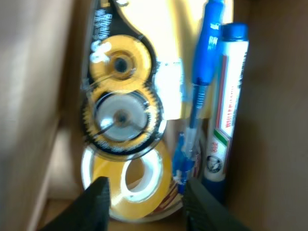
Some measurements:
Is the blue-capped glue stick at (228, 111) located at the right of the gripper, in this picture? yes
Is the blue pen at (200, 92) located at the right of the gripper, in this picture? yes
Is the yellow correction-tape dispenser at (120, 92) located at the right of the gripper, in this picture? no
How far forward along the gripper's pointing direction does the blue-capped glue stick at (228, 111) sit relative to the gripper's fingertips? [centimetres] 4.0 centimetres
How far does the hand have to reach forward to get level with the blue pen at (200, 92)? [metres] 0.043 metres
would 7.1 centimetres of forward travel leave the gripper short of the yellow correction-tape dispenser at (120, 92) no
